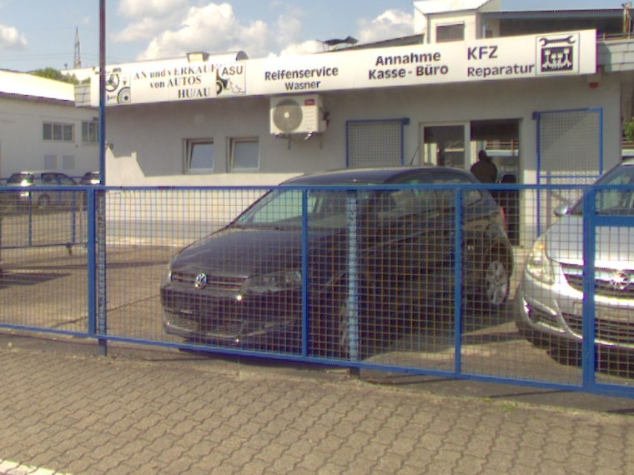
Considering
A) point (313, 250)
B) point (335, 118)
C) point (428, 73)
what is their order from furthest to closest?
point (335, 118), point (428, 73), point (313, 250)

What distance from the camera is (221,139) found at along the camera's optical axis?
52.3 feet

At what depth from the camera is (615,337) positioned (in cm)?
604

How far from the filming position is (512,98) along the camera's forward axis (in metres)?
14.3

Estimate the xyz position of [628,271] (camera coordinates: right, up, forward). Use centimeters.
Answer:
(173, -17, 525)

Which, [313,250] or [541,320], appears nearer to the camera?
[313,250]

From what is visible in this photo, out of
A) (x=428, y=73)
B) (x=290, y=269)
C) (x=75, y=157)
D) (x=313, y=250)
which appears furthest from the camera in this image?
(x=75, y=157)

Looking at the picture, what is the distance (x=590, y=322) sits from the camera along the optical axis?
5.05 m

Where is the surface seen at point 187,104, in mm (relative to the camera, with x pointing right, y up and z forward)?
(-2569, 2552, 16097)

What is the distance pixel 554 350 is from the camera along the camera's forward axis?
22.8 feet

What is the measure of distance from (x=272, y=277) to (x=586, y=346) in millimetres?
2109

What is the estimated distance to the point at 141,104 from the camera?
15.7 m

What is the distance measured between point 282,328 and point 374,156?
9076 mm

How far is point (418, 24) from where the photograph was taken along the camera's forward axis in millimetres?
80079

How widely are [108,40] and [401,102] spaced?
30.3 feet

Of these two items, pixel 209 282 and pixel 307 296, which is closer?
pixel 307 296

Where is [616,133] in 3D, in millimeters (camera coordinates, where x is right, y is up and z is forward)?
(4440, 1565, 13824)

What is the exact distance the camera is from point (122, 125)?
54.6 ft

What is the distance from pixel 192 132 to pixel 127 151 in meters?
1.58

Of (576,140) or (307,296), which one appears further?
(576,140)

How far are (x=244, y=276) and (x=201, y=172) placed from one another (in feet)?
34.0

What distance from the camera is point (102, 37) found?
5.99 metres

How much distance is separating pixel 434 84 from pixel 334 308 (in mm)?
8533
